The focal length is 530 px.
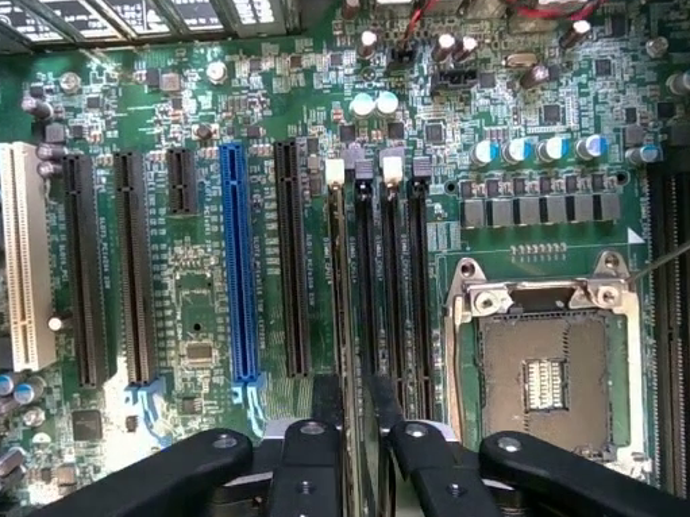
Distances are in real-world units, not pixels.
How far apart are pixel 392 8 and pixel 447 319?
0.120m

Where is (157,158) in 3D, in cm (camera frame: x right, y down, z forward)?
(-7.5, -4.0, 20.5)

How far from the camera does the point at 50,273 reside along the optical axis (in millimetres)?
204

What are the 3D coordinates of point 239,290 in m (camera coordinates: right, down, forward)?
(-0.041, 0.012, 0.203)

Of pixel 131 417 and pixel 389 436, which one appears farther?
pixel 131 417

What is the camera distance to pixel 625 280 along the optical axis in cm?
21.2

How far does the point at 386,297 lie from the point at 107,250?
0.369 feet

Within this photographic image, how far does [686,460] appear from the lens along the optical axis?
22.1cm

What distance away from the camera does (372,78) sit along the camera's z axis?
207mm

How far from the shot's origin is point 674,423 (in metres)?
0.219

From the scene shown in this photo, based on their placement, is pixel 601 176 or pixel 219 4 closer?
pixel 219 4

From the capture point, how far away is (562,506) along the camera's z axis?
9.3 cm

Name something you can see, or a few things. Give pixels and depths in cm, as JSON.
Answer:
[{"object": "square silver processor socket", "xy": [540, 365], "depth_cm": 21.5}]

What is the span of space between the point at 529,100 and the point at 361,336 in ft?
0.373

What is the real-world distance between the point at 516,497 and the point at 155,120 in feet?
0.586

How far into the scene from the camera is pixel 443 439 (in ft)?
0.372

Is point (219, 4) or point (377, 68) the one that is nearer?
point (219, 4)

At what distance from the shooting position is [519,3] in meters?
0.192
